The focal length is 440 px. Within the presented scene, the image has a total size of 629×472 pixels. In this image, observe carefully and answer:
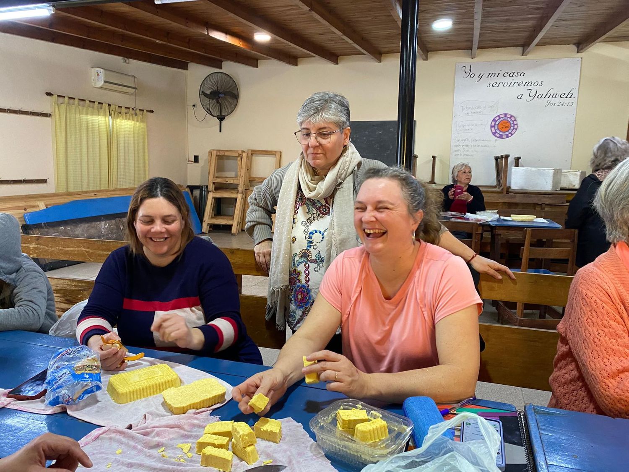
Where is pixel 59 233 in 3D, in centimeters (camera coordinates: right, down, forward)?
(-342, -4, 595)

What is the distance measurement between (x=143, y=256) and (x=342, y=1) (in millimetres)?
4388

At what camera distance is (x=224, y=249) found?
2559mm

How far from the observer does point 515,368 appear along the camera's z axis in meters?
1.99

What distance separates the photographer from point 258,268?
2.47 metres

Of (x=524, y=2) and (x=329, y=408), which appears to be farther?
(x=524, y=2)

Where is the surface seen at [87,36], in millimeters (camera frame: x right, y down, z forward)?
(-3155, -2768, 6148)

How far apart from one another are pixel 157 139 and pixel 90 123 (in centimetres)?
168

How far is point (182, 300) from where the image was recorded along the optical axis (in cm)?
181

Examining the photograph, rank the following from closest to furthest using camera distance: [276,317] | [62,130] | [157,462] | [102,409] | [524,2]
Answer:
[157,462]
[102,409]
[276,317]
[524,2]
[62,130]

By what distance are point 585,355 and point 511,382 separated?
0.76 metres

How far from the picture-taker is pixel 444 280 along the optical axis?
1480 millimetres

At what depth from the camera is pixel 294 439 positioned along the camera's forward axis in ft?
3.67

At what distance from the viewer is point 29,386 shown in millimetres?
1366

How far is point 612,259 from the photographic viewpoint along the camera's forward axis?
136 cm

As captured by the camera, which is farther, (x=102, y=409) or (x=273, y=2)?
(x=273, y=2)

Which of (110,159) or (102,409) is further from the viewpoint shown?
(110,159)

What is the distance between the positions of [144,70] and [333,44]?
3491mm

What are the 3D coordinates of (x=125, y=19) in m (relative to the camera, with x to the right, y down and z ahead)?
(-2.50, -2.86, 5.85)

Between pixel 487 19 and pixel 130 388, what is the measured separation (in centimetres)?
613

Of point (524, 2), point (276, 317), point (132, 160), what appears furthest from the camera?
point (132, 160)

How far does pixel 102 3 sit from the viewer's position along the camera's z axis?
2.15 m

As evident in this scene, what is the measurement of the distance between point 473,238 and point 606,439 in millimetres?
3463
